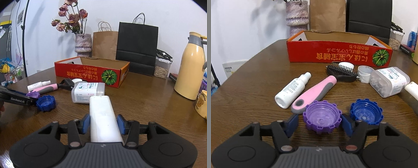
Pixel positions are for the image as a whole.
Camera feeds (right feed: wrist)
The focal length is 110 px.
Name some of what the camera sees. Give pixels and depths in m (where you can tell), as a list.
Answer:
- clear lidded tub (390, 82)
- tabletop (245, 82): 0.262 m
- red cardboard box (335, 55): 0.307 m
- purple cap (322, 118): 0.144 m

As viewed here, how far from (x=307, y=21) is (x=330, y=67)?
1.376 feet

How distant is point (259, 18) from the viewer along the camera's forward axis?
61.8 centimetres

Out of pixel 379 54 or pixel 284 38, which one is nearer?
pixel 379 54

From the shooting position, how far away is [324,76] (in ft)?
0.870

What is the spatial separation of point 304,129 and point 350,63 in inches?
9.59

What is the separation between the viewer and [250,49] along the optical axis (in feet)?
2.525

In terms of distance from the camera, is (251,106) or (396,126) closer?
(396,126)

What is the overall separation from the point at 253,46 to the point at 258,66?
57.4cm

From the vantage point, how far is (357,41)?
0.475 m

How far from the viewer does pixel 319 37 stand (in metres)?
0.492

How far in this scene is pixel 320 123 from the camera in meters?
0.137

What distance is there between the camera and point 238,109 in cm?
18.0

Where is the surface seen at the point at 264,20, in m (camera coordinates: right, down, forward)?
(-0.355, -0.449, 0.630)

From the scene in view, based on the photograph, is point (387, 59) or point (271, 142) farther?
point (387, 59)

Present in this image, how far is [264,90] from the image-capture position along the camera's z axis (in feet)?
0.751

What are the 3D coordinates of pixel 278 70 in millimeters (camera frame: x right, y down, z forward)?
(-102, -38, 300)

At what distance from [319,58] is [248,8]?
2.471 feet
